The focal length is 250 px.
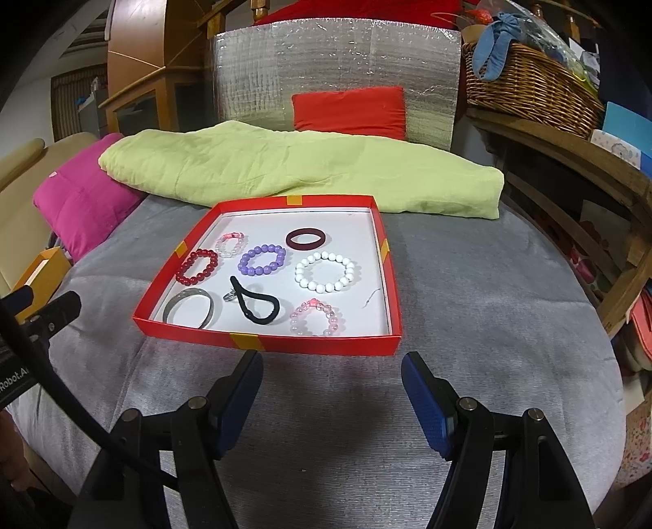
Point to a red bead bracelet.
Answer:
[197,267]

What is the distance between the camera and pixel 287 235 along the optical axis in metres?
0.328

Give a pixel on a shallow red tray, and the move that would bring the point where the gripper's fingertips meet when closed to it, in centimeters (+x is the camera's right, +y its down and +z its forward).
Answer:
(326,344), offset (-0.4, 0.9, 6.6)

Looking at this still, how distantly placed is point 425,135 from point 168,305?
973mm

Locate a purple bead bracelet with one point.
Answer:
[262, 259]

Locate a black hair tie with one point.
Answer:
(257, 307)

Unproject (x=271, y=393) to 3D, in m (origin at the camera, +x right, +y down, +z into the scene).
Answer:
(-0.046, 0.085, 0.182)

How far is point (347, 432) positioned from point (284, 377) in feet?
0.224

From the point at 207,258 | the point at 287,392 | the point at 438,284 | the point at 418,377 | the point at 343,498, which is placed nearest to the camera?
the point at 418,377

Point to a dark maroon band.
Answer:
(306, 239)

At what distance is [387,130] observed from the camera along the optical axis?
71.5cm

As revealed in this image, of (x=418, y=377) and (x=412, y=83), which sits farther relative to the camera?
(x=412, y=83)

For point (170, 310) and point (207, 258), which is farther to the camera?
point (207, 258)

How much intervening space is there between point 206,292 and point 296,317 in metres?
0.109

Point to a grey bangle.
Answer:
(190, 312)

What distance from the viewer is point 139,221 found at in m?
0.414

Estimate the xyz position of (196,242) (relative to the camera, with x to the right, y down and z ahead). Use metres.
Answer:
(-0.197, -0.065, 0.328)

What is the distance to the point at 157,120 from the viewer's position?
637 millimetres

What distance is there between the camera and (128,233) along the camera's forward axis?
0.382 m

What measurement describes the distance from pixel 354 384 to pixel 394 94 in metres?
0.930

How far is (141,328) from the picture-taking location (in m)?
0.210

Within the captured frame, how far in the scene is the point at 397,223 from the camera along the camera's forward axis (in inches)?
14.98

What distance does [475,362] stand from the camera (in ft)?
0.648
